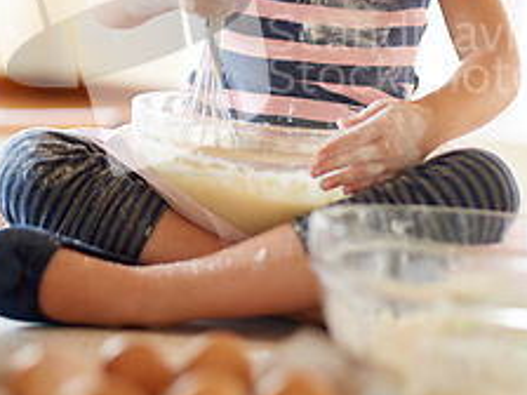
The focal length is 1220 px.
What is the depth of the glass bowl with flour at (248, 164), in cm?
100.3
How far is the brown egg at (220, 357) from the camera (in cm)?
54.1
